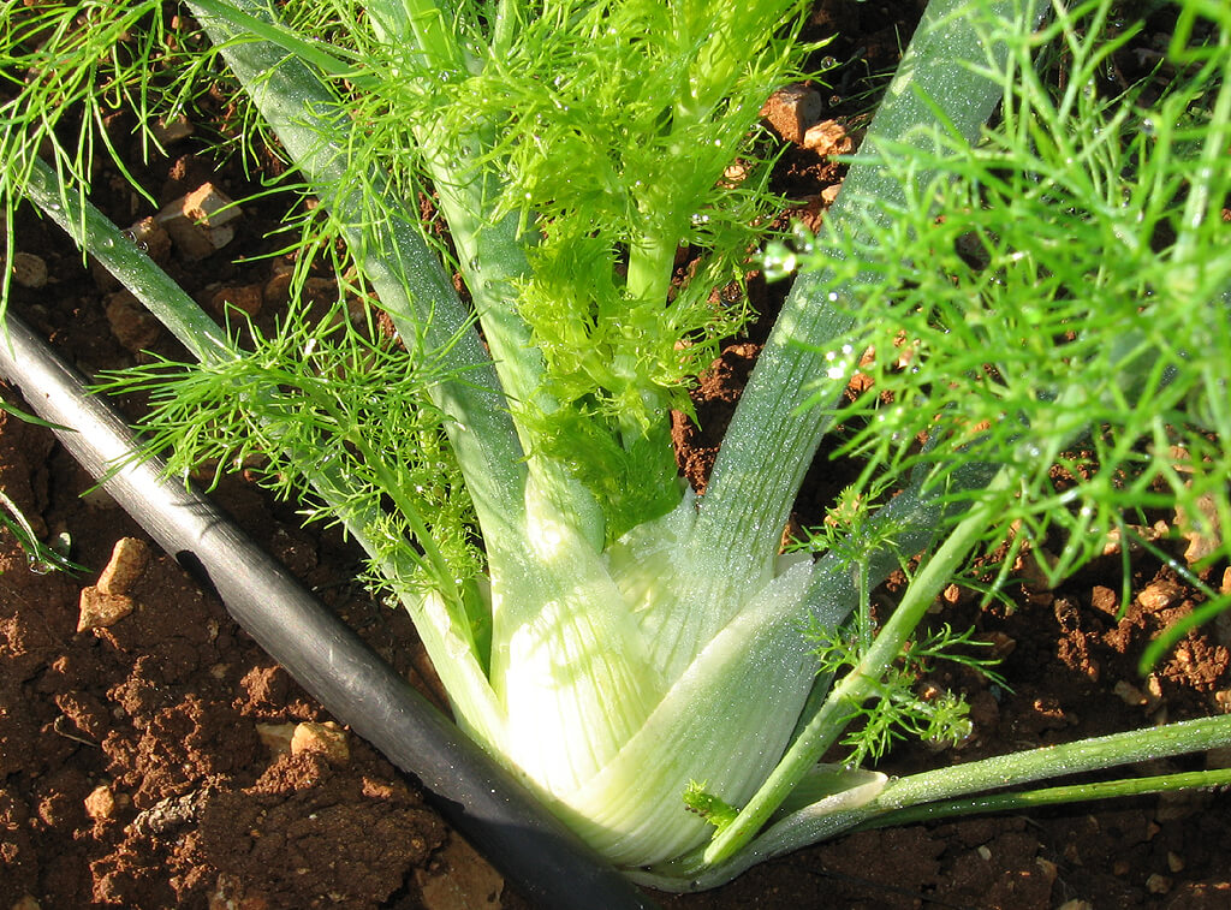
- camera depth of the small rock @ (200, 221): 43.2 centimetres.
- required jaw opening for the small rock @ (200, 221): 2.0 centimetres.
